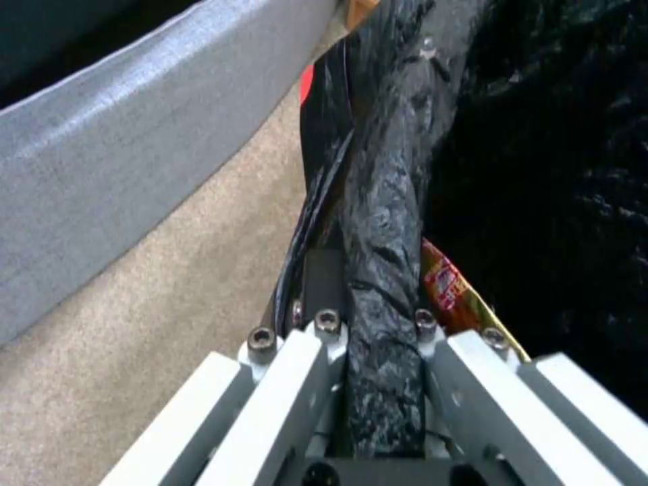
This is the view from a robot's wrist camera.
Q: Please determine whether the spot at (582, 90) is closer to the camera than the spot at (64, 164). (yes/no)
A: Yes
Q: How far are the spot at (198, 233) and the spot at (64, 164) from each other, in inches?
A: approx 7.3 inches
Q: So is the spot at (541, 196) further from the camera than 20 inches, would you say? (yes/no)
A: No
Q: Which is the more distant of the spot at (75, 356) and the spot at (105, 112)?
A: The spot at (75, 356) is the farther one.
Q: what's the real distance the spot at (105, 112) to the spot at (582, 90)
(in inches)
A: roughly 15.9 inches
Q: What is the distance between the spot at (119, 385) and the spot at (541, 196), measured point to point, in inches?
A: The distance is about 17.9 inches.
Q: Can you see whether the spot at (119, 385) or the spot at (198, 233) is farther from the camera?
A: The spot at (198, 233) is the farther one.
